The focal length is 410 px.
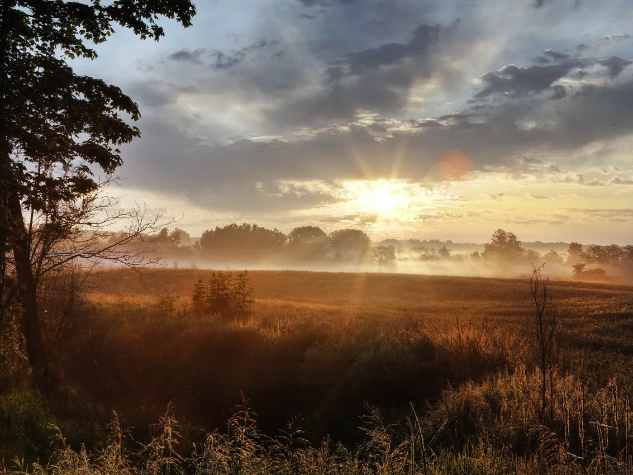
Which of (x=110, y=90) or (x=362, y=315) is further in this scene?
(x=362, y=315)

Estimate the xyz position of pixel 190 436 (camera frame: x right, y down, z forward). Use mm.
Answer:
(-3322, 5228, 10779)

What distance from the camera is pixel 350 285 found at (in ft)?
157

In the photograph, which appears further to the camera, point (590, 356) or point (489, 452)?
point (590, 356)

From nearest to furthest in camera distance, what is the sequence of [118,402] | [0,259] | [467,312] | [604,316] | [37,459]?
[37,459] < [0,259] < [118,402] < [604,316] < [467,312]

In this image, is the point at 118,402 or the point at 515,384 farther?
the point at 118,402

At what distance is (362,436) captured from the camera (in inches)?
409

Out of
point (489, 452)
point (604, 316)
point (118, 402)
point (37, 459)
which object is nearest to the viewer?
point (489, 452)

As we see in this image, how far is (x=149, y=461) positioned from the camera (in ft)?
17.1

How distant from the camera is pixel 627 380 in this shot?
350 inches

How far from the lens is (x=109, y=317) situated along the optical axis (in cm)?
1809

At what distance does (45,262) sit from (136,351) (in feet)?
15.2

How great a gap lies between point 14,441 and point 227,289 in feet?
42.9

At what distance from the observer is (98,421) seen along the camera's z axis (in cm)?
1022

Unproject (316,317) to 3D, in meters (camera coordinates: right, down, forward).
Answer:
(0.00, 4.10, 21.02)

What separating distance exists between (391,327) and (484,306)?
15.8 meters

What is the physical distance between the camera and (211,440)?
4.78 metres

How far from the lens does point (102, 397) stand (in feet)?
40.3

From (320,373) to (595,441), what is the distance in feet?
26.5

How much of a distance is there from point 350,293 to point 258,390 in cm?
2912

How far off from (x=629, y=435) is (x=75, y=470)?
7309 millimetres

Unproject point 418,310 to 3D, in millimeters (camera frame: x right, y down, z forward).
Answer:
(6983, 5021, 28434)

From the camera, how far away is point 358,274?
2182 inches
